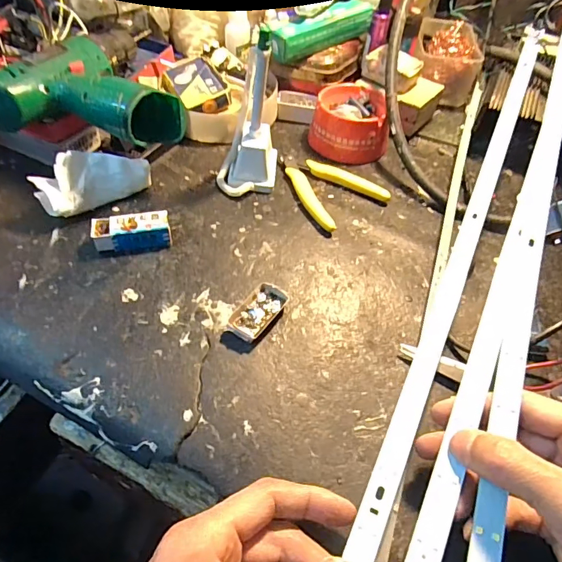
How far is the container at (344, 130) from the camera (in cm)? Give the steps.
Endpoints: (309, 128), (389, 128)
True span ≈ 8.7 cm
Span in the image = 389 − 309 = 80 px
Focal length ≈ 430 px
Depth = focal length × true span / span in the image = 430 × 8.7 / 80 = 46.8 cm
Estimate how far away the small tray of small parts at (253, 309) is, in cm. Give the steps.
Endpoints: (279, 288), (236, 336)
True span ≈ 4.9 cm
Span in the image = √((279 − 236)² + (336 − 288)²) = 64 px
Depth = focal length × true span / span in the image = 430 × 4.9 / 64 = 32.9 cm
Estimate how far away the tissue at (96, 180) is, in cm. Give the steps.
Endpoints: (36, 199), (145, 159)
True span ≈ 10.1 cm
Span in the image = √((145 − 36)² + (199 − 159)²) = 116 px
Depth = focal length × true span / span in the image = 430 × 10.1 / 116 = 37.4 cm
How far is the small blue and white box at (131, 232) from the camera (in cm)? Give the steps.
Endpoints: (91, 238), (170, 228)
True span ≈ 6.6 cm
Span in the image = √((170 − 91)² + (238 − 228)²) = 80 px
Depth = focal length × true span / span in the image = 430 × 6.6 / 80 = 35.5 cm
